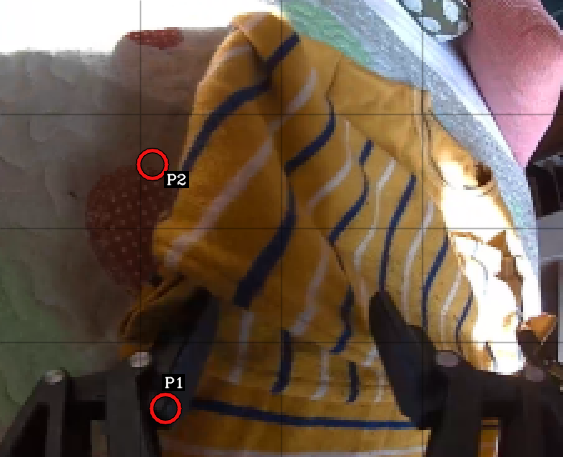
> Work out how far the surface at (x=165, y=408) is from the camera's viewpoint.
2.5 inches.
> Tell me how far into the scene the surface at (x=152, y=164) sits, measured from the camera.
5.3 inches.
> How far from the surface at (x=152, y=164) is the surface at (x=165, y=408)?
4.2 inches.
